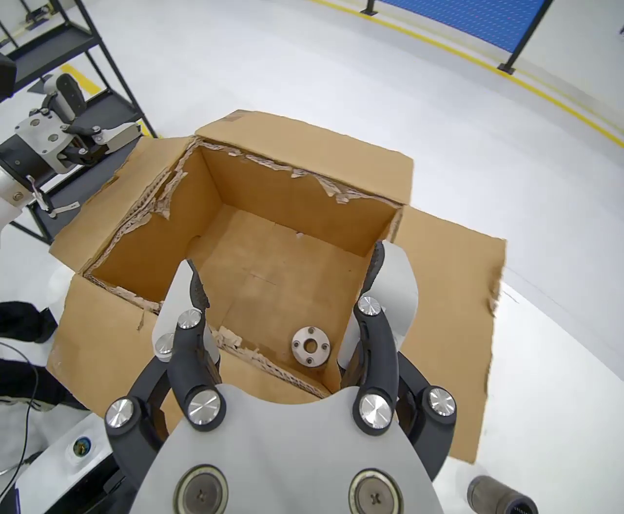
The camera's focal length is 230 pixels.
- the small round metal disc located at <311, 345> range from camera: 0.36 m
- more distant: pixel <168, 14> or pixel <345, 259>: pixel <168, 14>
- depth margin pixel <246, 13> over pixel <421, 128>: 0.66 m
- depth gap pixel <306, 27> vs pixel <457, 156>: 0.64 m
- pixel <330, 100> z distance from camera: 1.61 m
- true distance pixel <457, 156> to the small round metal disc located at <311, 345>: 1.60 m
- distance between pixel <421, 128> and pixel <345, 259>: 1.54 m
